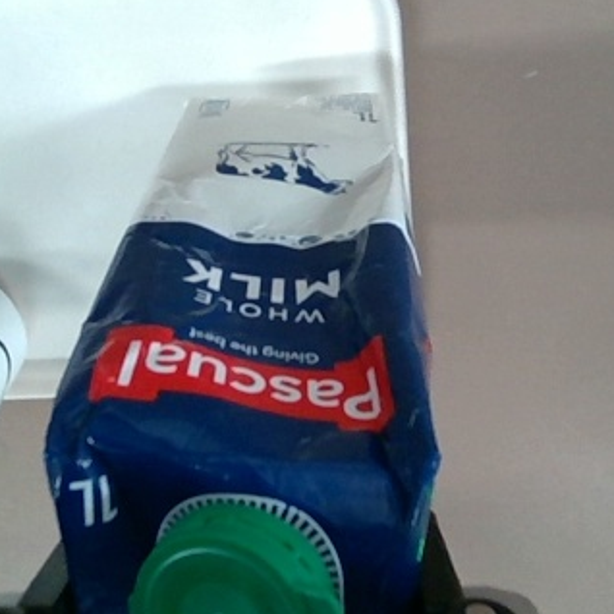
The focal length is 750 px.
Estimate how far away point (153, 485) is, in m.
0.109
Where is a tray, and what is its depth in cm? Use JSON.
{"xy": [68, 91], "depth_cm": 33.0}
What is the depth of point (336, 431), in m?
0.109
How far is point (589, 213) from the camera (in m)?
0.347
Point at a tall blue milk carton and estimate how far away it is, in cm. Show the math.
Location: (246, 441)
Opposite edges: (53, 413), (431, 413)
Size in the image = 431 - 53 = 378 px
Physical size: about 5.8 cm
Depth = focal length * physical size / size in the image = 750 * 5.8 / 378 = 11.5 cm
